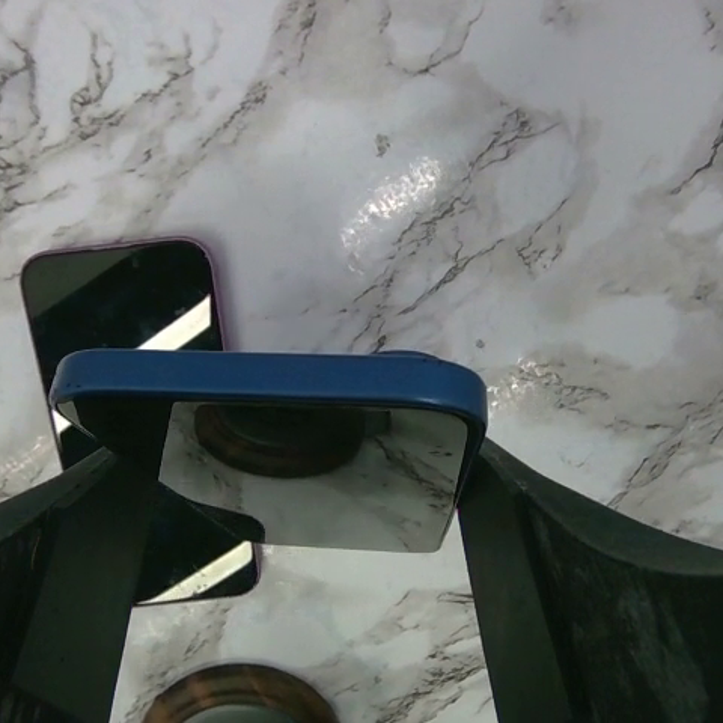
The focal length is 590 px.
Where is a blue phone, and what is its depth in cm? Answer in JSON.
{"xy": [336, 451], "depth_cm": 11.1}
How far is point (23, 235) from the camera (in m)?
0.217
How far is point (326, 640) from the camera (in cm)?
25.9
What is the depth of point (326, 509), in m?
0.147
